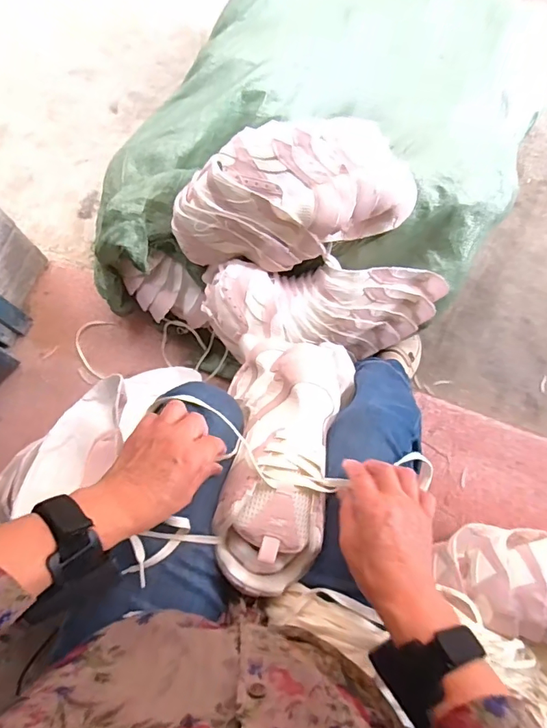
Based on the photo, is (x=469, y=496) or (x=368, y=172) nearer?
(x=368, y=172)

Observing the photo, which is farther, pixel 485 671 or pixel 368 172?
pixel 368 172

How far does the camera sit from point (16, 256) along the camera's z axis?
91.4 centimetres

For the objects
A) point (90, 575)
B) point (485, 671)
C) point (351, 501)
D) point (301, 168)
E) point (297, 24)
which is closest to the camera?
point (485, 671)

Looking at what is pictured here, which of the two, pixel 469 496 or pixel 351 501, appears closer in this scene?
pixel 351 501

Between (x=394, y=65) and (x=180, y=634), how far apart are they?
94.0 centimetres

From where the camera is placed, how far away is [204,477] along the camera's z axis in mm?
421

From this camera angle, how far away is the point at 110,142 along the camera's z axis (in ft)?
3.933

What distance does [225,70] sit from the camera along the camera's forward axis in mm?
858

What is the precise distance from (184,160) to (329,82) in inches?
11.85

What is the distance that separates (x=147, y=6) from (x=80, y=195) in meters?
0.741

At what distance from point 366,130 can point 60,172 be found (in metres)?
0.781

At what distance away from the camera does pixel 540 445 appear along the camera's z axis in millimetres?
912

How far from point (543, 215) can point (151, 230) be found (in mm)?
935

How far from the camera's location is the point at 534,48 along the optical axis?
35.11 inches

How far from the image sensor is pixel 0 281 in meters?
0.896

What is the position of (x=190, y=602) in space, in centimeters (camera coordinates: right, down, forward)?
(-7.8, 22.3, 43.1)

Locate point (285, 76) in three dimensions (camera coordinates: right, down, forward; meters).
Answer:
(0.022, -0.530, 0.851)

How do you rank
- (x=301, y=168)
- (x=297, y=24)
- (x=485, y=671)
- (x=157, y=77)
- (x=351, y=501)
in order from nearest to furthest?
(x=485, y=671) → (x=351, y=501) → (x=301, y=168) → (x=297, y=24) → (x=157, y=77)

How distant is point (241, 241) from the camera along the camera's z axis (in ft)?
2.412

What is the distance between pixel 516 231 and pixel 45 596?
46.76 inches

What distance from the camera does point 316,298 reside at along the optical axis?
75.0 centimetres

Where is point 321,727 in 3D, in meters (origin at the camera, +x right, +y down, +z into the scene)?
(0.030, 0.225, 0.285)
